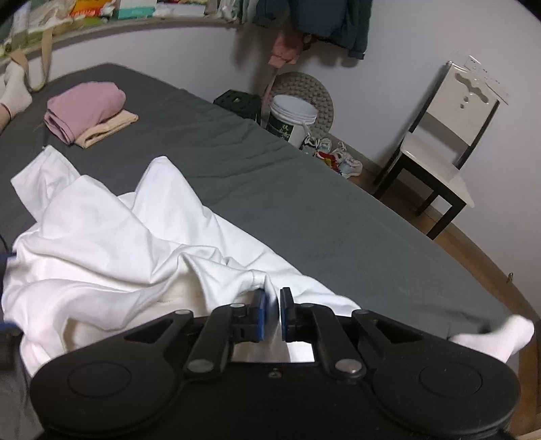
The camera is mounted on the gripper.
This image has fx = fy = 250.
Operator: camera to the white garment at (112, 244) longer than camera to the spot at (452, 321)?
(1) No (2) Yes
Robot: 1
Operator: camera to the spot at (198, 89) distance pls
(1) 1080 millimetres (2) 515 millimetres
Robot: 1
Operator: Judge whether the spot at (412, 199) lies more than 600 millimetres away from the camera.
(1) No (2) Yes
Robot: 2
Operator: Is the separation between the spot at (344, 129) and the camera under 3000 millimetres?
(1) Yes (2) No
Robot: 1
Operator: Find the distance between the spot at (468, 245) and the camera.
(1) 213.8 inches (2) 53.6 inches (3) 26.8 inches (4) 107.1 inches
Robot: 2
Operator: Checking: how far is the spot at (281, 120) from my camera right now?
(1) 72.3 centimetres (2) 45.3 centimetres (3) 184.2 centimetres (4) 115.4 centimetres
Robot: 4
